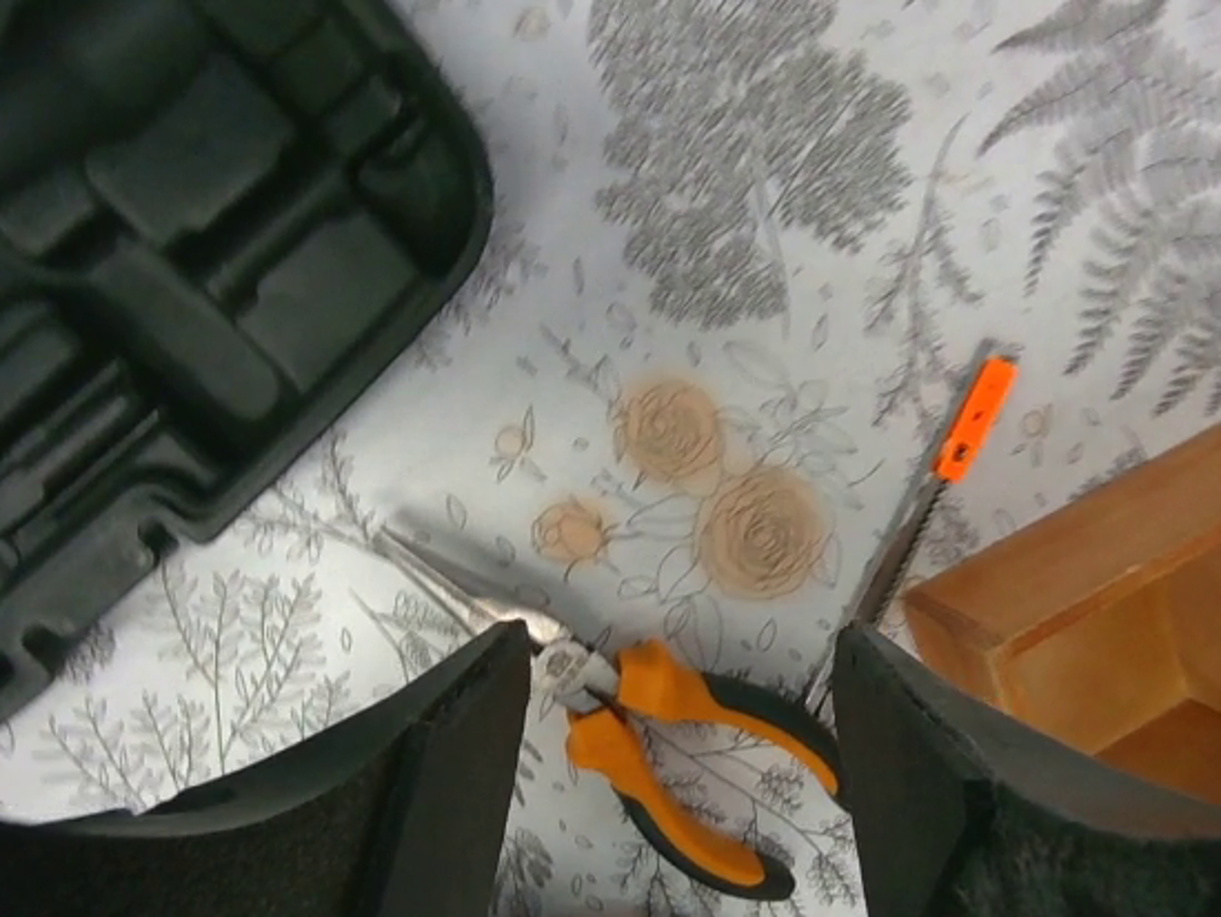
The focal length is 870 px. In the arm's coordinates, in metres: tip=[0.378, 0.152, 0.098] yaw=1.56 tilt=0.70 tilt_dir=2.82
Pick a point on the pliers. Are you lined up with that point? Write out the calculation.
Pliers: at (613, 753)
Spot straight below the gripper: (596, 528)
Offset right in the picture ≈ 0.001 m
Offset up in the picture ≈ -0.059 m
Picture right, in the arm's axes = (cos(yaw), sin(yaw)) = (cos(1.56), sin(1.56)) = (0.011, 1.000)
Picture up, in the arm's axes = (-sin(yaw), cos(yaw)) = (-1.000, 0.011)
Move = offset right × picture right + offset up × picture up = 0.001 × (0.011, 1.000) + (-0.059) × (-1.000, 0.011) = (0.059, 0.000) m
New position = tip + move = (0.378, 0.152) + (0.059, 0.000) = (0.437, 0.152) m
Distance to move = √(0.059² + 0.000²) = 0.059 m
Lined up (within 0.02 m)? 0.059 ≥ 0.02, so no
